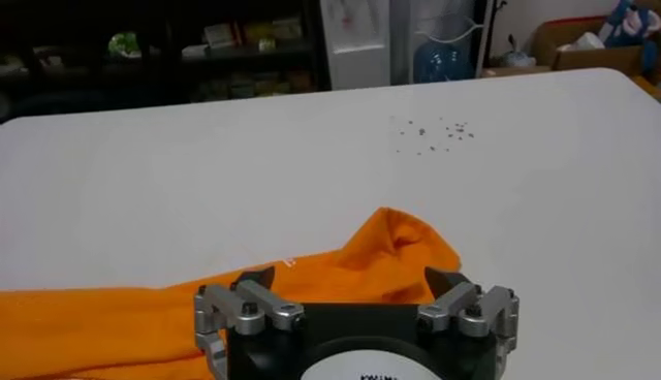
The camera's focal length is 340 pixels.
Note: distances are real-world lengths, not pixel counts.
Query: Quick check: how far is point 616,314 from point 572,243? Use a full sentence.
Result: As the crow flies, point 616,314 to point 572,243 is 7.7 centimeters.
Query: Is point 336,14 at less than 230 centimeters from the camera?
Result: Yes
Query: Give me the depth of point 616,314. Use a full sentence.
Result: The z-distance from the camera to point 616,314 is 29.6 centimeters.
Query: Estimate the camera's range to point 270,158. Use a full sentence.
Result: In this image, the depth of point 270,158 is roughly 51.5 centimeters.
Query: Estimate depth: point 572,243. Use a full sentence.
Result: From the lens, point 572,243 is about 35.0 centimeters away.
